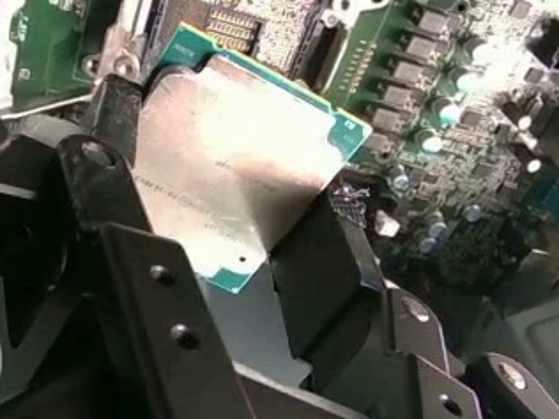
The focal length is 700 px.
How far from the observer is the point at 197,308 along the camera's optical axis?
84 millimetres

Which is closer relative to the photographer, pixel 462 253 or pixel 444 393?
pixel 444 393

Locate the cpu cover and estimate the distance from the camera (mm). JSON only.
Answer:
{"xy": [135, 16], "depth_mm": 249}

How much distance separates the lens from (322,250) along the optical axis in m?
0.14

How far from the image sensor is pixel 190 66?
0.450 ft

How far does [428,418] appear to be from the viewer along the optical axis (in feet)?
0.30

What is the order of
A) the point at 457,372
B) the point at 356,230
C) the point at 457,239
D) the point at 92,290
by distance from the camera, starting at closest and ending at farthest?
the point at 92,290
the point at 457,372
the point at 356,230
the point at 457,239

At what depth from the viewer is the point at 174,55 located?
137mm

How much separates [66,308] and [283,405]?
0.104 ft

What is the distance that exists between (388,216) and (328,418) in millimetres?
219

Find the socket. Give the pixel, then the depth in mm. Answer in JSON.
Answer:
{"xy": [250, 4], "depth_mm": 257}

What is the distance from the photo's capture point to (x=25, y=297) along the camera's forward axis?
103mm

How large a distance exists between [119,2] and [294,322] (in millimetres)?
163

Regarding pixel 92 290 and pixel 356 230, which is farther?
pixel 356 230

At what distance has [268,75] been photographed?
138 mm

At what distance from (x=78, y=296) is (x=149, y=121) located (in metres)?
0.06

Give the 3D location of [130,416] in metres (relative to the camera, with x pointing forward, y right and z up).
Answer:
(0.071, -0.016, -0.022)

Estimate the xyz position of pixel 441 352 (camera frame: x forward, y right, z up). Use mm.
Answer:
(118, 26, -23)

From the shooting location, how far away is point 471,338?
314mm
